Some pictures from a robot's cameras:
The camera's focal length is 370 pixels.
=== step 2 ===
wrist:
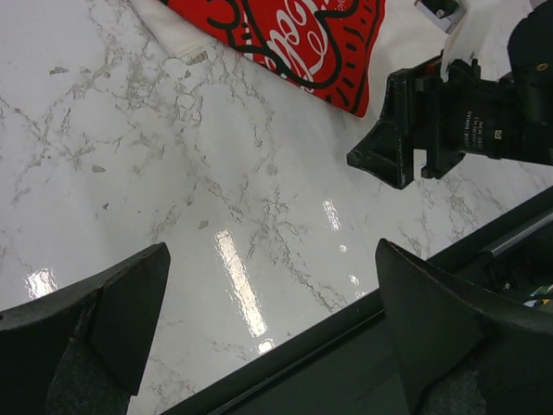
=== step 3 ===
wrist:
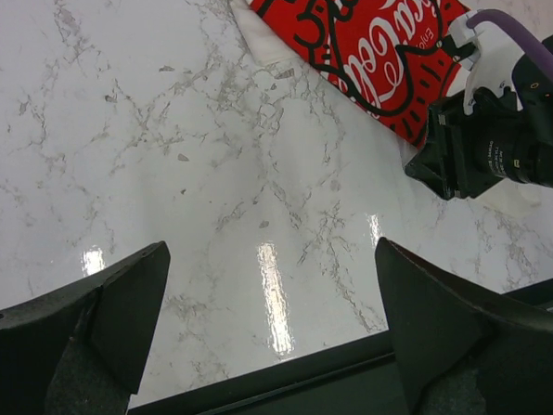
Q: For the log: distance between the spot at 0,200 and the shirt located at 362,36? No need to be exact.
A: ~0.40m
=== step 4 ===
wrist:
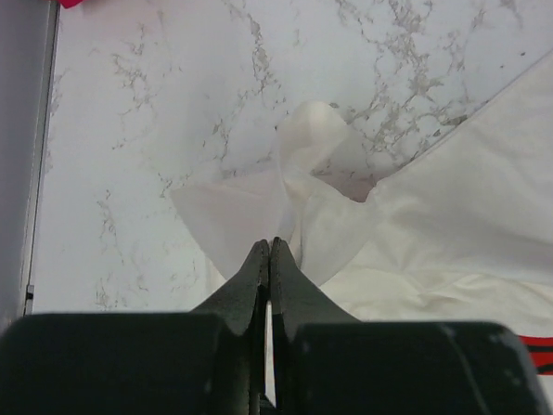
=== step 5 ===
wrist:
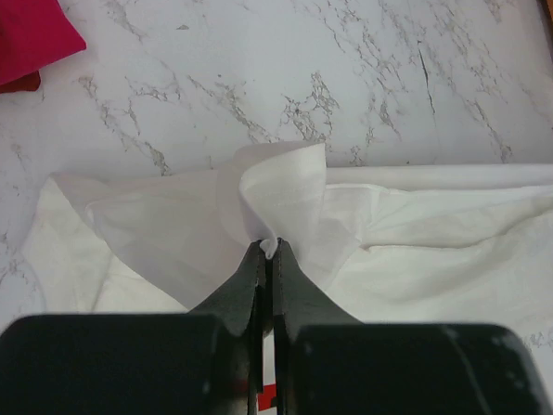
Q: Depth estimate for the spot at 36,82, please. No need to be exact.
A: ~0.32m
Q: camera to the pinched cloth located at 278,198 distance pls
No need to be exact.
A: ~0.17m
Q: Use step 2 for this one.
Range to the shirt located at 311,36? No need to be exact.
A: ~0.40m
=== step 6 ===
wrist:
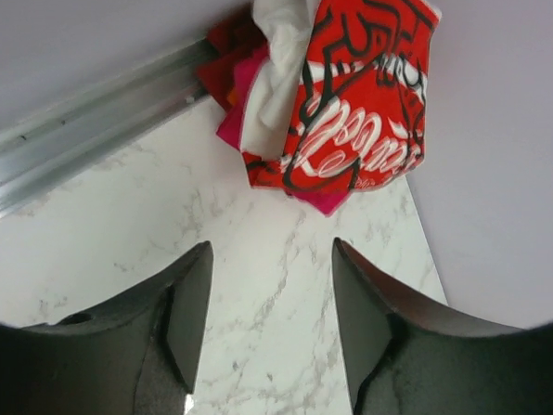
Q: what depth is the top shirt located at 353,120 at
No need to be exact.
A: ~0.31m
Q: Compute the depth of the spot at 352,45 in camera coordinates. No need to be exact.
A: ~0.29m
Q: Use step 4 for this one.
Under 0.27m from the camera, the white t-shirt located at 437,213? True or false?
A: False
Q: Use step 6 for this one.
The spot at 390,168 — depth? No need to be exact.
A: ~0.39m
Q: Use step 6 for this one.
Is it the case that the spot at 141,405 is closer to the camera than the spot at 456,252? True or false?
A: True
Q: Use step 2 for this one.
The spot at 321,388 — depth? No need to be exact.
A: ~0.37m
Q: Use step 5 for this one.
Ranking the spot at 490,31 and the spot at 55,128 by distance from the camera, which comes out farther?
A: The spot at 490,31
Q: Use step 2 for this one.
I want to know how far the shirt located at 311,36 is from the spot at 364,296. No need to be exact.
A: ~0.30m
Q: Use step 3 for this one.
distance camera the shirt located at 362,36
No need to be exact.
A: ~0.41m
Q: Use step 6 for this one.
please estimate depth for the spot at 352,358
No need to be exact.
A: ~0.11m
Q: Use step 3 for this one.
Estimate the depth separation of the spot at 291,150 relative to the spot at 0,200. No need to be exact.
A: ~0.09m
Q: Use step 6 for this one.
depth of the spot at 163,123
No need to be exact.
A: ~0.38m
